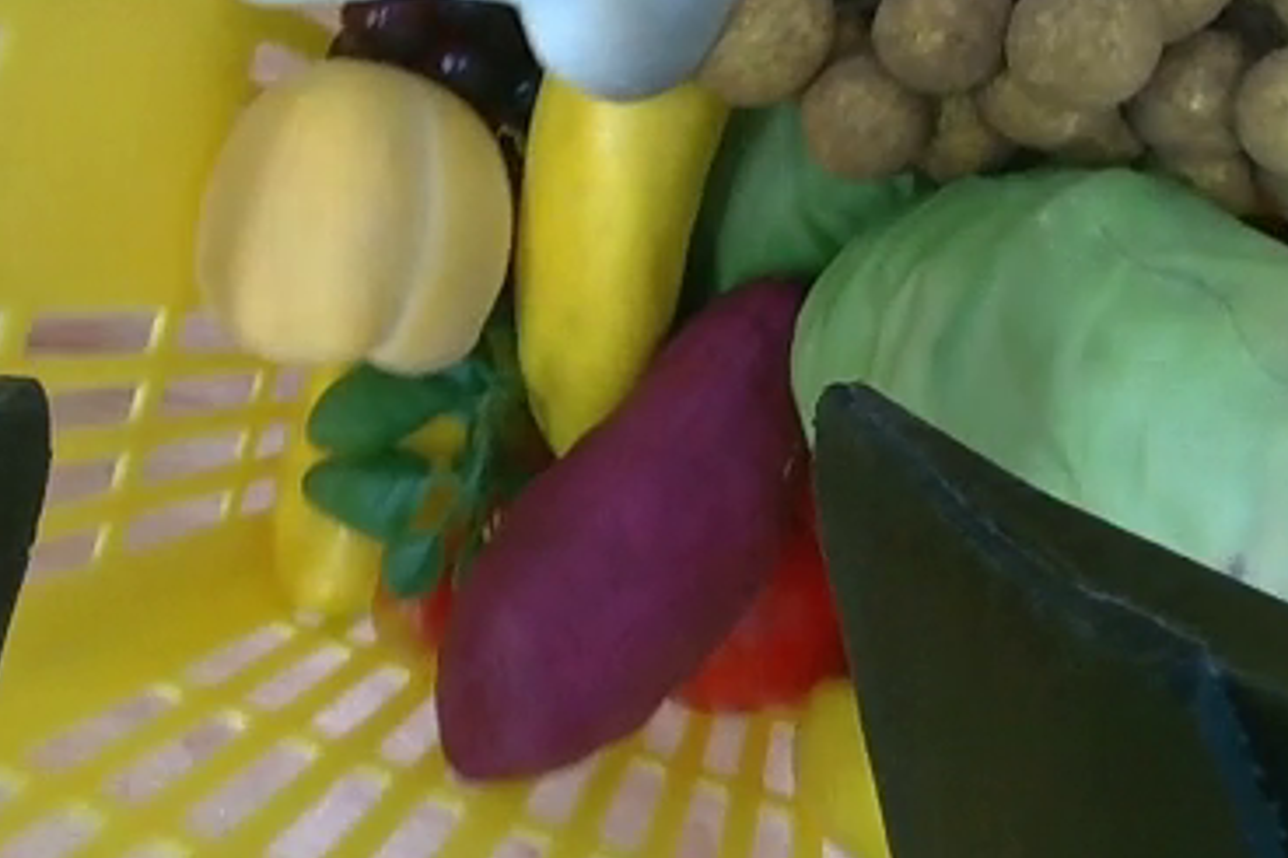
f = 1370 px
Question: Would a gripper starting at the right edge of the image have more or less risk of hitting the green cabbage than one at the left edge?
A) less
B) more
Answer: B

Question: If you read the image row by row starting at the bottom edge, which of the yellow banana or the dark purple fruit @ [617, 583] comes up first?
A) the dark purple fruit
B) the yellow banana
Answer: A

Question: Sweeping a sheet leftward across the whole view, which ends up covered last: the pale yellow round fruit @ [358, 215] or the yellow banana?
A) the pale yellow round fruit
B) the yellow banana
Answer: A

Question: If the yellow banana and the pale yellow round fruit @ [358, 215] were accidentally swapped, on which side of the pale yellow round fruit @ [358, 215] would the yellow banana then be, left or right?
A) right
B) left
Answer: B

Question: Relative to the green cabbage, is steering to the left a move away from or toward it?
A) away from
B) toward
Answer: A

